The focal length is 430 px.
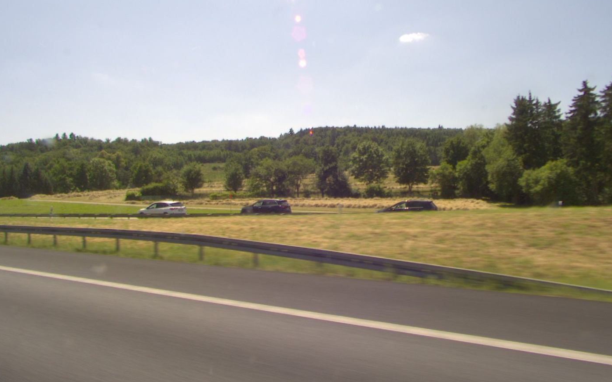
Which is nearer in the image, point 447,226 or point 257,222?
point 447,226

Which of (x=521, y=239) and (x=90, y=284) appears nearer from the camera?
(x=90, y=284)

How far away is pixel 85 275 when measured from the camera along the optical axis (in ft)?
31.3

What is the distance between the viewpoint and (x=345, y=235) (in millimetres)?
15070

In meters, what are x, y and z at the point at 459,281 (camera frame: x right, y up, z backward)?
(3.02, -1.71, -8.37)

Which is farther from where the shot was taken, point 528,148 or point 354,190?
point 354,190

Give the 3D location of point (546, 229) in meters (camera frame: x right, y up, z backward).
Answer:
(7.18, -1.10, -12.66)

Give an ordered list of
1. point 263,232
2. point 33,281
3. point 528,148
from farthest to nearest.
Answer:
point 528,148, point 263,232, point 33,281

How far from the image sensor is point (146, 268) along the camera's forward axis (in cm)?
1062

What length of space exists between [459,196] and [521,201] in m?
13.2

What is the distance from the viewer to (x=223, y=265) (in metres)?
11.6

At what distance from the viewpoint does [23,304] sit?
6705 millimetres

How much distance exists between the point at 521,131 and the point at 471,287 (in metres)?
66.4

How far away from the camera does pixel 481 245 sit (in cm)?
1239

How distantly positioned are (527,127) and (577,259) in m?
60.9

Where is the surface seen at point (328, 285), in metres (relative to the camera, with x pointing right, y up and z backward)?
(0.45, -1.76, -8.32)

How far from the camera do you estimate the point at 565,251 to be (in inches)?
441

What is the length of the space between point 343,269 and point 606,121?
177ft

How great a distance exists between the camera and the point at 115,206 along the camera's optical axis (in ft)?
233

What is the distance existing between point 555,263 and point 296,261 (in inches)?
258

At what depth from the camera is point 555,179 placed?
5176 cm

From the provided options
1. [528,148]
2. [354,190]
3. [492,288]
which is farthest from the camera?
[354,190]

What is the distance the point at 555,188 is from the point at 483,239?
156ft
